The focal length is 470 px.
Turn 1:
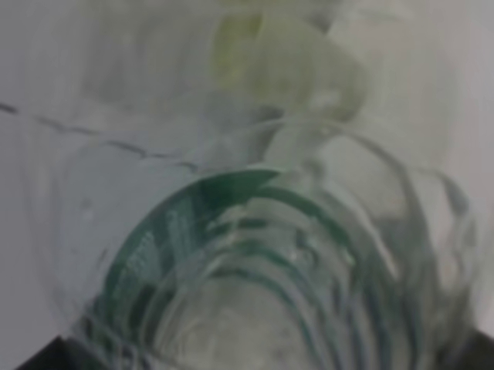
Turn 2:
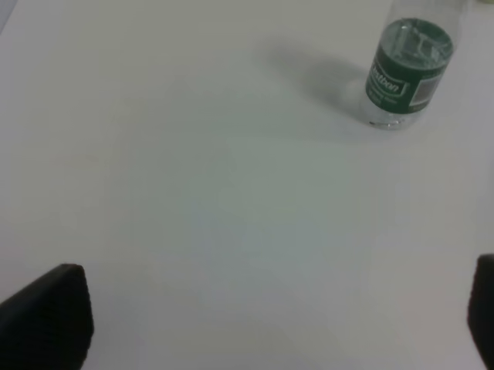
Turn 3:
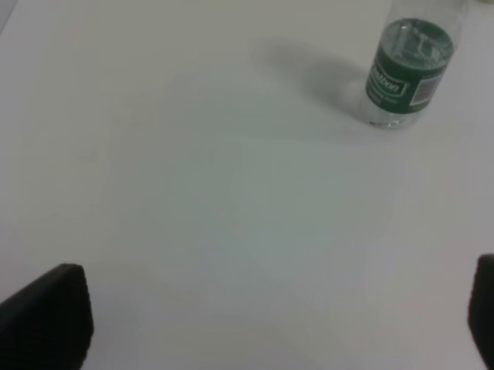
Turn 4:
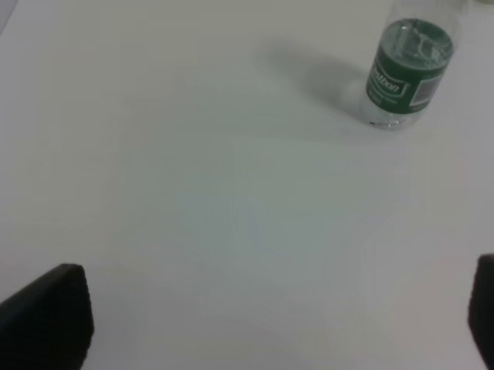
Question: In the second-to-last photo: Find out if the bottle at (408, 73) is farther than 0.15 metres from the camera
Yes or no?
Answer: yes

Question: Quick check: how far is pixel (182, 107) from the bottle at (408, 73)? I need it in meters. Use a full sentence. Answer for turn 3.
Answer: Pixel (182, 107) and the bottle at (408, 73) are 0.198 metres apart.

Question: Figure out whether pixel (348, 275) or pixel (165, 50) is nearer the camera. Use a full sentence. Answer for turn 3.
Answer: For pixel (165, 50) versus pixel (348, 275), closer to the camera is pixel (348, 275).

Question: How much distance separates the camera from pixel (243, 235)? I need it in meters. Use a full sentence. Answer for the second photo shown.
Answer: Pixel (243, 235) appears at a camera distance of 0.351 metres.

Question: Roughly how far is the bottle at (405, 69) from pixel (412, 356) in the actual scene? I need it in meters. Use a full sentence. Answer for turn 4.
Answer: In the real scene, the bottle at (405, 69) and pixel (412, 356) are separated by 0.205 metres, point to point.

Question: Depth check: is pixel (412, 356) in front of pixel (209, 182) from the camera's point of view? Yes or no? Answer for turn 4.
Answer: yes

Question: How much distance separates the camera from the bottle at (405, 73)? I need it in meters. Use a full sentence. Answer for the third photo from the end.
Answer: Along the camera's viewing axis, the bottle at (405, 73) is 0.361 metres out.

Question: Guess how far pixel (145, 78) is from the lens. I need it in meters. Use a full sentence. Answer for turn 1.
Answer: The depth at pixel (145, 78) is 0.313 metres.

